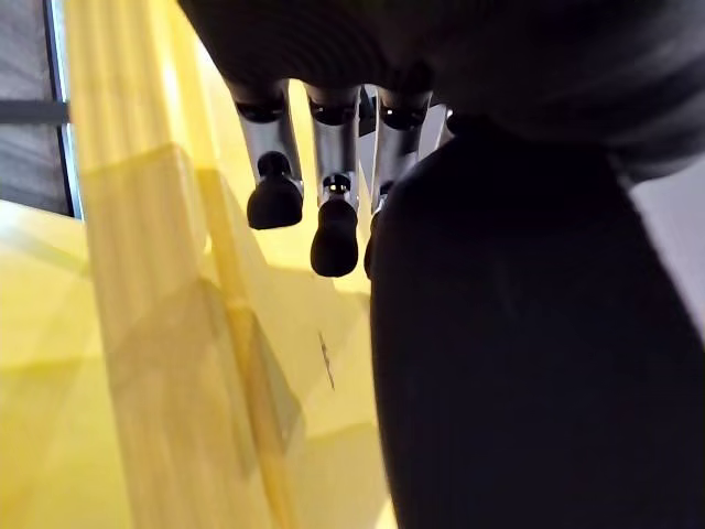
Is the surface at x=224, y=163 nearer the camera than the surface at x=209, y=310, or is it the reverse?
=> surface at x=209, y=310
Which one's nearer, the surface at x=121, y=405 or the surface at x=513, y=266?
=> surface at x=513, y=266
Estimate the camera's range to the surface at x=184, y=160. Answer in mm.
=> 127
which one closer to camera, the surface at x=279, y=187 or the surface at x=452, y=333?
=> surface at x=452, y=333
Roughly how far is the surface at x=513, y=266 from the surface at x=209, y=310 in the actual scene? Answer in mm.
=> 95
